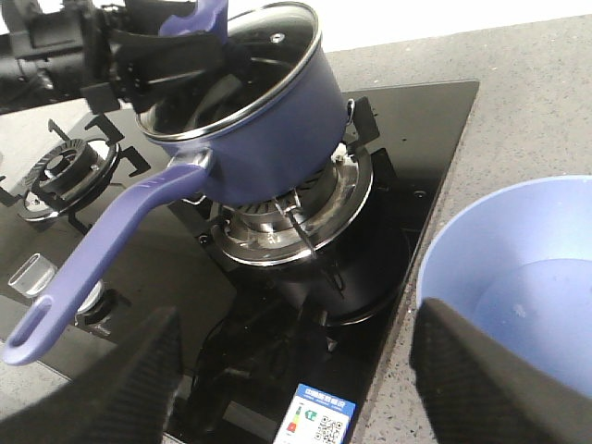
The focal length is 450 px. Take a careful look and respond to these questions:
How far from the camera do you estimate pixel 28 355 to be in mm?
213

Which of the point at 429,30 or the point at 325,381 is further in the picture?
the point at 429,30

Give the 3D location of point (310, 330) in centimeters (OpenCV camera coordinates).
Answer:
(0.8, 9.1, 34.9)

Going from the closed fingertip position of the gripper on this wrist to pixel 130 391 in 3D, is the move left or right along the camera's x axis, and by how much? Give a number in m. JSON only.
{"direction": "left", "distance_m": 0.031}

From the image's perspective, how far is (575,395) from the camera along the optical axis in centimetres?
7.2

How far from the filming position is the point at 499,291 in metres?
0.309

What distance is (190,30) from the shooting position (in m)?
0.327

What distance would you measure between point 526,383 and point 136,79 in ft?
0.977

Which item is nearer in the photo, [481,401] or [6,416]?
[481,401]

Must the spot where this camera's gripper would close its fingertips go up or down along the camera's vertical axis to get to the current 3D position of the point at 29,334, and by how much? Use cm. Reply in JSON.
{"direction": "down", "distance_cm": 2.7}

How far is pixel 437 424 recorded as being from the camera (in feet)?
0.329

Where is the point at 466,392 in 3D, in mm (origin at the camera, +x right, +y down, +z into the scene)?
(31, 33, 84)

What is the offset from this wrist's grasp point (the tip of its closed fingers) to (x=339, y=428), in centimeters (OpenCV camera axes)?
(2.5, 10.7, 17.5)

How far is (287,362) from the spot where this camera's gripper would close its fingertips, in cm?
23.7

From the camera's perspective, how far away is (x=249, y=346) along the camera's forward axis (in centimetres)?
36.3

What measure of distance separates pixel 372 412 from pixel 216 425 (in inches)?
4.49

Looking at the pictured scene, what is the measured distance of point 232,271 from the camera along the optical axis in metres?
0.429

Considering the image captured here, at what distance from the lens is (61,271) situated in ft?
0.805

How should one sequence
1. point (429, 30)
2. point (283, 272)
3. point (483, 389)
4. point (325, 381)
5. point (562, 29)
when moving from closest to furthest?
1. point (483, 389)
2. point (325, 381)
3. point (283, 272)
4. point (562, 29)
5. point (429, 30)

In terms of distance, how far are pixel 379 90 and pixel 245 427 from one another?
38.2 centimetres

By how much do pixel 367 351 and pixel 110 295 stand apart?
298mm

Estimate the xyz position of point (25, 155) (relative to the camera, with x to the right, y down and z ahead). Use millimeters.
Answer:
(-523, -108, 872)

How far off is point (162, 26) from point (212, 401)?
0.277 m

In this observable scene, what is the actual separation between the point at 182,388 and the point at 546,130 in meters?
0.370

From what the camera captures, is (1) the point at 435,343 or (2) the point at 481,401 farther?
(1) the point at 435,343

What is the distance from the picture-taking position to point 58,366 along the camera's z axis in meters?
0.442

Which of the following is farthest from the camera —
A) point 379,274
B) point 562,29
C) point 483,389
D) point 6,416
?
point 562,29
